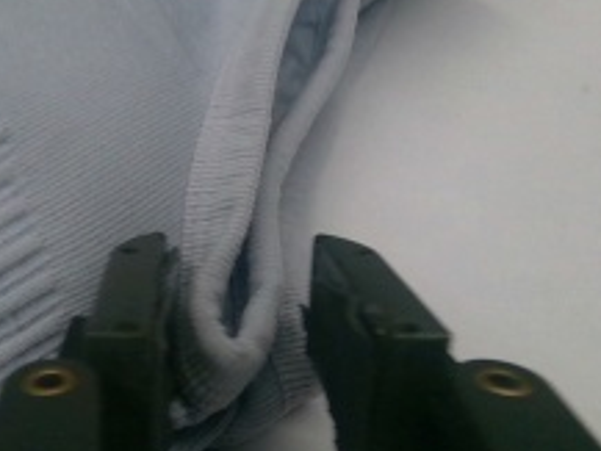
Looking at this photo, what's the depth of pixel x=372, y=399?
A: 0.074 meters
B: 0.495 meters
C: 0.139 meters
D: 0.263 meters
A

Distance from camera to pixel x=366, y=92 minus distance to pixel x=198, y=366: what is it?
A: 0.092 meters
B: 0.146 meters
A

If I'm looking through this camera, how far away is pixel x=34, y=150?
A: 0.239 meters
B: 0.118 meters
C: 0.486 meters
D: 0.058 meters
B

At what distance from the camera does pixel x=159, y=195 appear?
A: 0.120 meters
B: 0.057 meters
A

